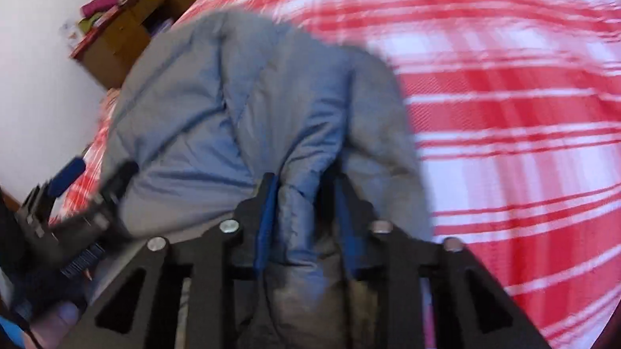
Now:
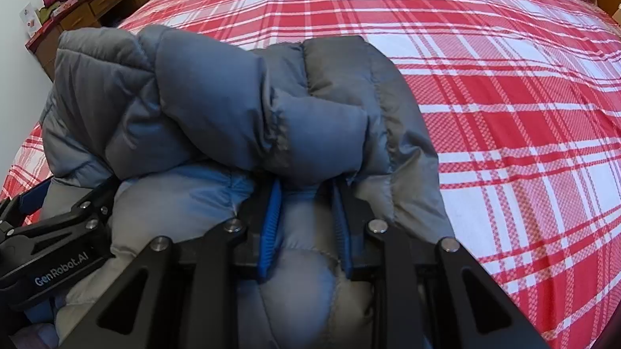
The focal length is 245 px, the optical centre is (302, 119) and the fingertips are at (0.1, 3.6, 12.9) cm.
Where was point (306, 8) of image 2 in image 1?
[338, 8]
